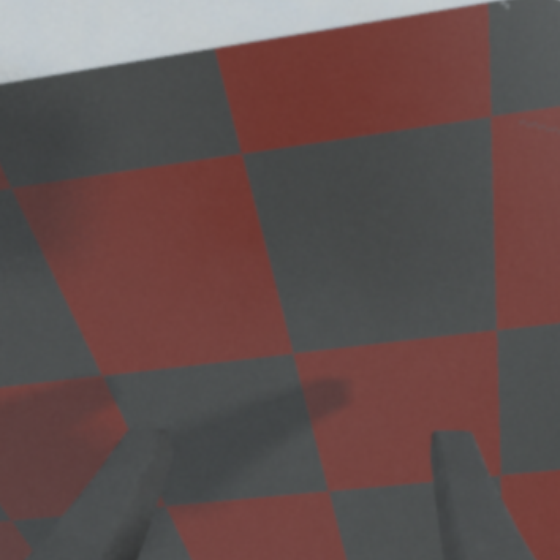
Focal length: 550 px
How far does the hand have to reach forward to get level with pixel column 152, row 89?
A. 1.1 in B. 2.8 in C. 4.4 in D. 1.8 in
=> A
How far does the hand have to reach forward to get level with pixel column 98, row 234?
A. 1.1 in B. 1.9 in
=> A
From the wrist camera view, is pixel column 98, row 234 on the gripper's left side?
A. No B. Yes
=> B
sideways move needed to align with pixel column 152, row 89?
A. left 1.0 in B. right 1.0 in
=> A
gripper cam: up or down to line up with pixel column 152, row 89?
A. down B. up
=> B
